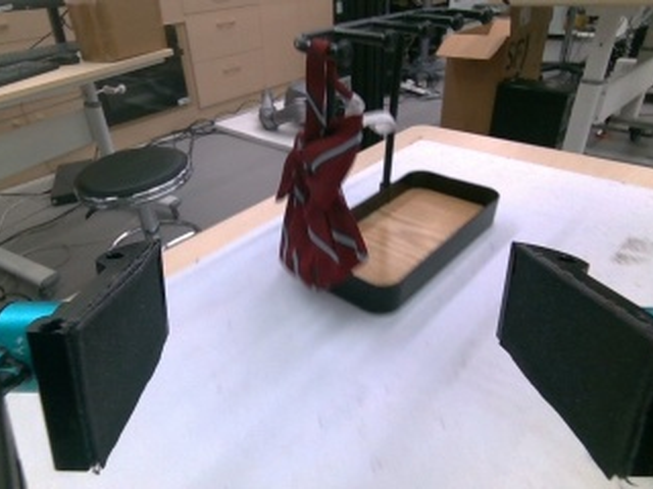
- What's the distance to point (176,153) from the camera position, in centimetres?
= 124.5
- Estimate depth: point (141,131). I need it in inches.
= 98.0
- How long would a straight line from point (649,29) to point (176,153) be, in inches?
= 93.7
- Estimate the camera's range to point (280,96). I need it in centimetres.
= 310.8
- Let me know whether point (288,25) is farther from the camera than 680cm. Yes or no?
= no
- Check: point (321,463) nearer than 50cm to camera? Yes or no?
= yes
